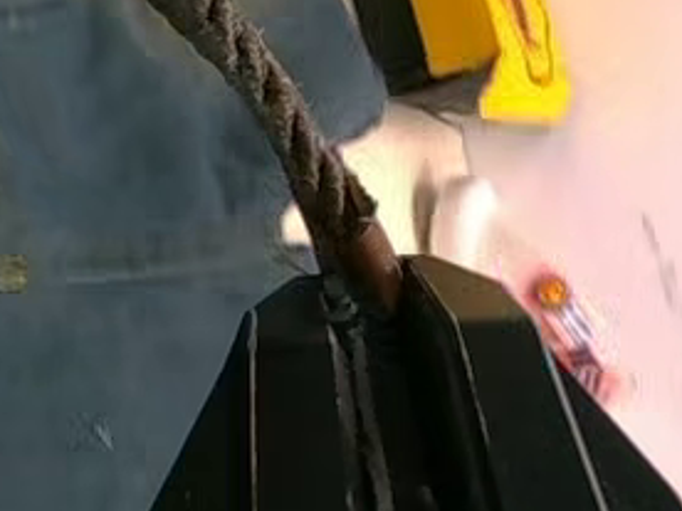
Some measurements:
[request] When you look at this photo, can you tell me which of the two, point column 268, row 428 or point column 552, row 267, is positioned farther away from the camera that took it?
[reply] Point column 552, row 267
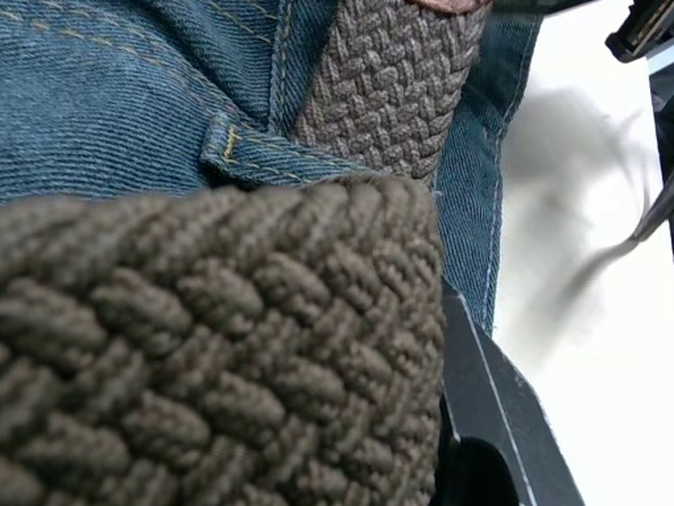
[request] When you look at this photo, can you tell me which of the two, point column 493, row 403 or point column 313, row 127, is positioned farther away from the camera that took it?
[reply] Point column 313, row 127
